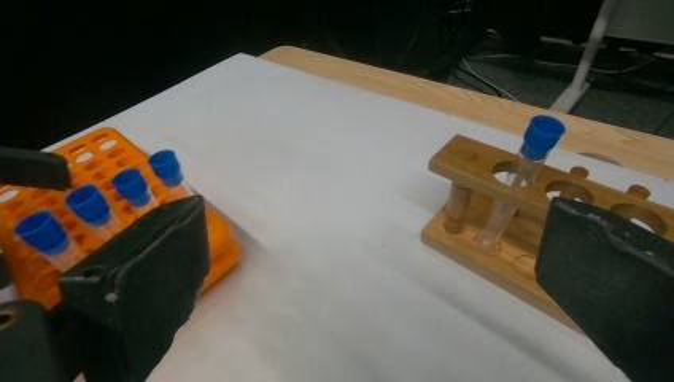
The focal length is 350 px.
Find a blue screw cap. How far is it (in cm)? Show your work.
Position in the image: (164, 164)
Endpoints: (158, 151), (175, 185)
Apparent size = √((175 − 158)² + (185 − 151)²) = 38 px
Actual size ≈ 2.3 cm
Depth = focal length × actual size / apparent size = 350 × 2.3 / 38 = 21.2 cm
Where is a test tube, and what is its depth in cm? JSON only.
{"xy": [85, 201], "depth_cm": 17.6}
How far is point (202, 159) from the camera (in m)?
0.395
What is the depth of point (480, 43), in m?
1.963
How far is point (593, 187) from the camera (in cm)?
18.5
